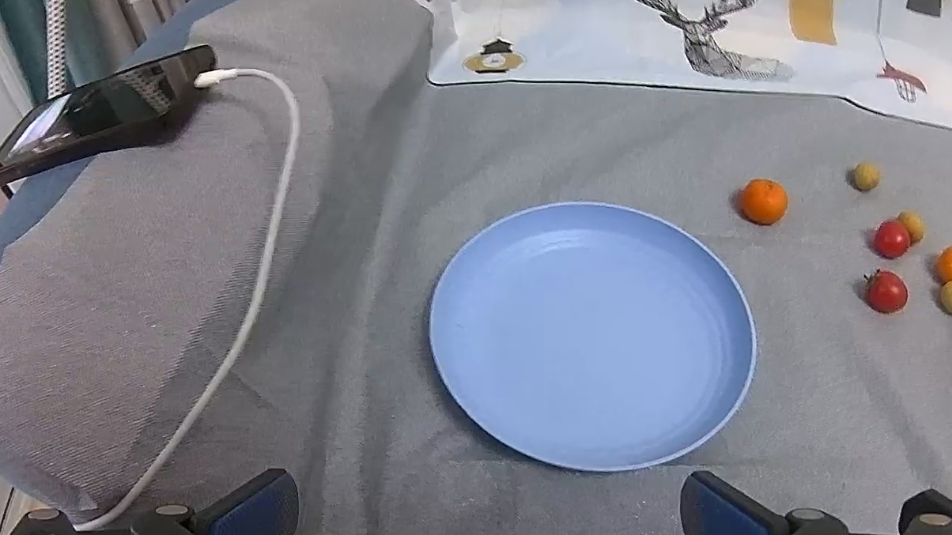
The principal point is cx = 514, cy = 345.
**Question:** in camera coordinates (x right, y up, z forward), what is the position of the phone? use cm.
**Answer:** (-21.4, 11.9, 25.2)

